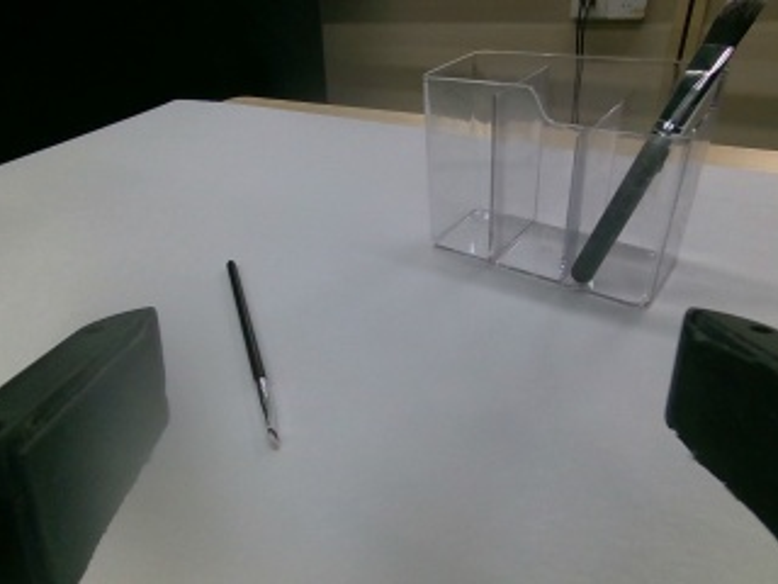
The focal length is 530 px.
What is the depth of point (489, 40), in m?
1.452
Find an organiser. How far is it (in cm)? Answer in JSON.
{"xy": [538, 118], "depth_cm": 23.7}
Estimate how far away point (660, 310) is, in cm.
25.1
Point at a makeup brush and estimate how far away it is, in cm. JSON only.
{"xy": [689, 93], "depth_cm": 23.0}
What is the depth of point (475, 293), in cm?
27.8
